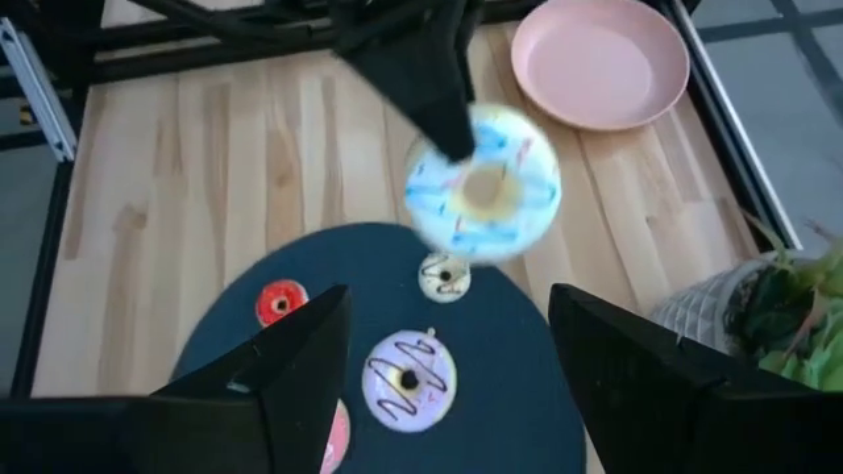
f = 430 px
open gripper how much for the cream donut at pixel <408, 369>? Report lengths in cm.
about 8 centimeters
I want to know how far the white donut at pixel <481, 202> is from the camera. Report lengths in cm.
about 23 centimeters
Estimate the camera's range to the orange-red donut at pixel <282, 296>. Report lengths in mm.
about 410 millimeters
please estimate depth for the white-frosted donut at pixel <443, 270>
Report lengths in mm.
about 413 millimeters
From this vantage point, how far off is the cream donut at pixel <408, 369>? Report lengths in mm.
about 375 millimeters
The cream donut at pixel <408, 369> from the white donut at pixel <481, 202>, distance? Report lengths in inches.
about 8 inches
